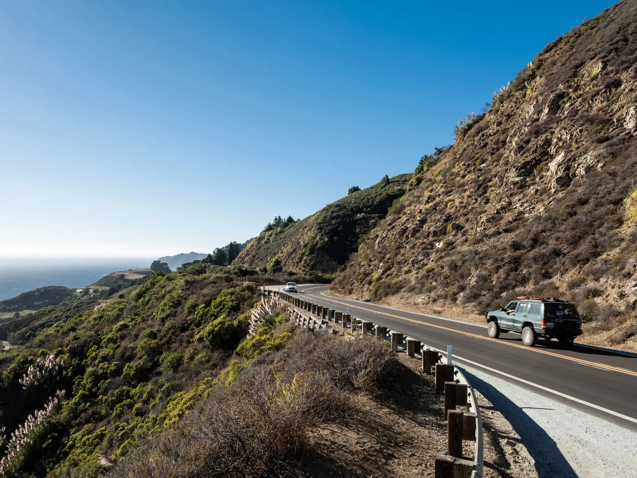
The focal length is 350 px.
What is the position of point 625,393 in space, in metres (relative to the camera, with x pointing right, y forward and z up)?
(5.88, 6.71, -2.95)

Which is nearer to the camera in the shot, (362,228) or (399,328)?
(399,328)

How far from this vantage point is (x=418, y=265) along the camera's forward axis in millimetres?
26248

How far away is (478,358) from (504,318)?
3.56 metres

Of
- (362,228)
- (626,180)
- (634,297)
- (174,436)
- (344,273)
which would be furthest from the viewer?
(362,228)

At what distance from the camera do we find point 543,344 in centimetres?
1177

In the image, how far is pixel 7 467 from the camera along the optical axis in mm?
15313

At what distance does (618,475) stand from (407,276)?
22.7 metres

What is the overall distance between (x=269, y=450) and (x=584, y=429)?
4.86 meters

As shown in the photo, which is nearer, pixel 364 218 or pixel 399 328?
pixel 399 328

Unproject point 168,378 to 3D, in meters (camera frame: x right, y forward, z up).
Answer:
(-7.26, 16.61, -6.72)

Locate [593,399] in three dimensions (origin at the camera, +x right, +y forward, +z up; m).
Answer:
(5.12, 6.52, -2.98)

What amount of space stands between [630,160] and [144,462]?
2234 centimetres

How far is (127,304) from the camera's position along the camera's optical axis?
1268 inches

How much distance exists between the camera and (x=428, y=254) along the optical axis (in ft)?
86.4

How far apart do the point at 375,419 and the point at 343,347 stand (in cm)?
218

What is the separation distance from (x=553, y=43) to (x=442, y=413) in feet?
123

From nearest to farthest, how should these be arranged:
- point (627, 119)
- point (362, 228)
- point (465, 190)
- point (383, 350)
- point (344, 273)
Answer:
1. point (383, 350)
2. point (627, 119)
3. point (465, 190)
4. point (344, 273)
5. point (362, 228)

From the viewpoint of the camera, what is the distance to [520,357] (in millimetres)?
9923

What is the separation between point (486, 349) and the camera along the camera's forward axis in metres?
10.9

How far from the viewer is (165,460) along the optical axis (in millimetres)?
3663

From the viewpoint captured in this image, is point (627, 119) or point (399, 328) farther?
point (627, 119)

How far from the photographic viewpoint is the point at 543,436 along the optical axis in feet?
17.1
